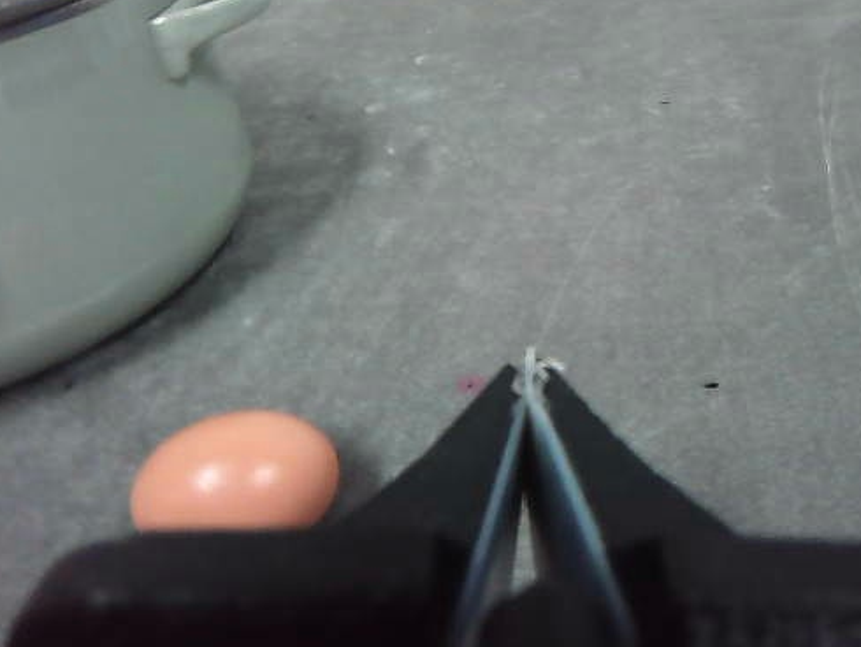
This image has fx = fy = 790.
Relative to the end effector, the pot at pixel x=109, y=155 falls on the left.
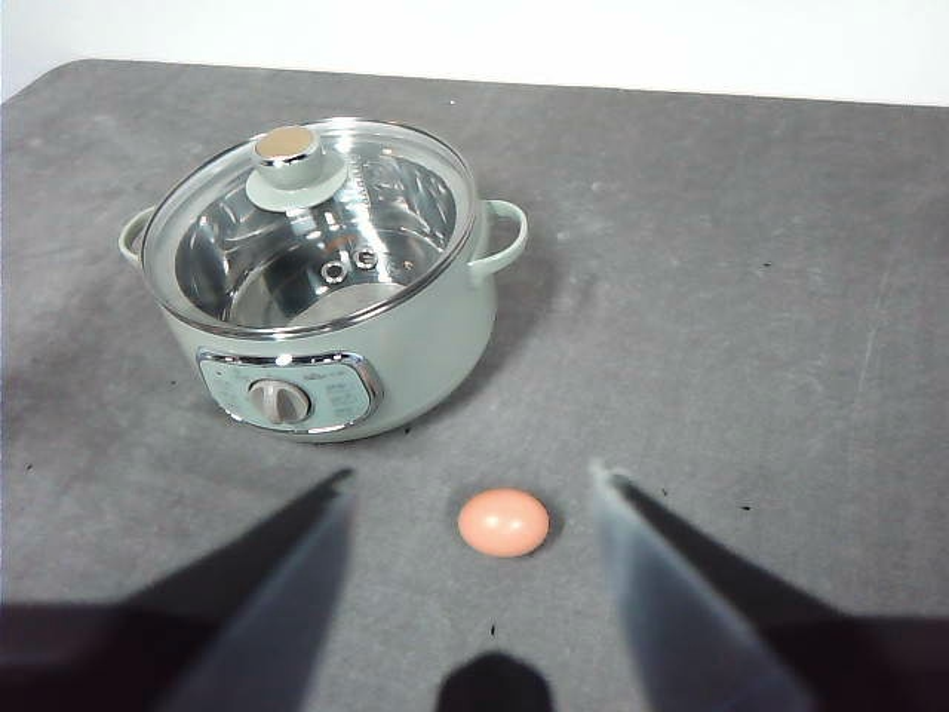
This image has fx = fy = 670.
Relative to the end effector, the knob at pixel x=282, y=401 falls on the left.
